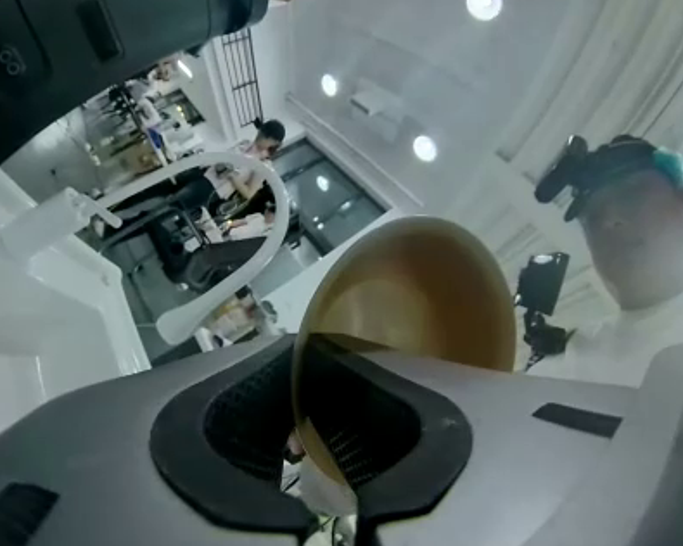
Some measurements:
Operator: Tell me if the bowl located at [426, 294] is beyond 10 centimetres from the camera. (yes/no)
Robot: yes
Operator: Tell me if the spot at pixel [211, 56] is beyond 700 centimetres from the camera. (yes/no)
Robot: no
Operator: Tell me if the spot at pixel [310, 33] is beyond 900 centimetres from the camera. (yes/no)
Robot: no
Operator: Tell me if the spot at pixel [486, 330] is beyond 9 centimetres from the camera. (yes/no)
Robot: yes
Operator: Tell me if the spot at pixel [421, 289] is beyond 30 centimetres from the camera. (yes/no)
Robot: no
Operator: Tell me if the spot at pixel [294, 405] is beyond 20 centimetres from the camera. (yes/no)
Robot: no
